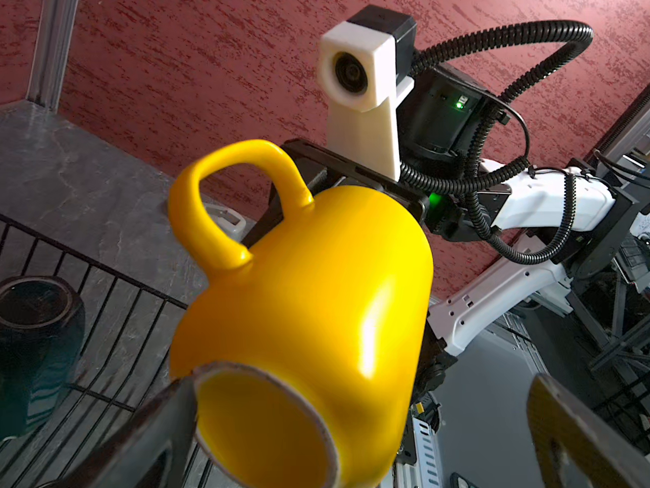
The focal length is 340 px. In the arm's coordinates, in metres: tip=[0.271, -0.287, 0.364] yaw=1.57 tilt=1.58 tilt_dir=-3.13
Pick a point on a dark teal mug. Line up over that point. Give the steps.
Dark teal mug: pixel (18, 350)
Where the gripper would land: (361, 392)
Error right in the image ≈ -0.158 m
Error up in the image ≈ 0.113 m
Image right, in the arm's axes = (cos(yaw), sin(yaw)) = (cos(1.57), sin(1.57)) = (0.001, 1.000)
Image up, in the arm's axes = (-sin(yaw), cos(yaw)) = (-1.000, 0.001)
Move = error right × image right + error up × image up = -0.158 × (0.001, 1.000) + 0.113 × (-1.000, 0.001) = (-0.113, -0.158) m
Target = tip + move = (0.271, -0.287) + (-0.113, -0.158) = (0.158, -0.445) m
Length of the move = √((-0.113)² + (-0.158)²) = 0.194 m
Lined up before the move (within 0.02 m)? 0.194 ≥ 0.02, so no
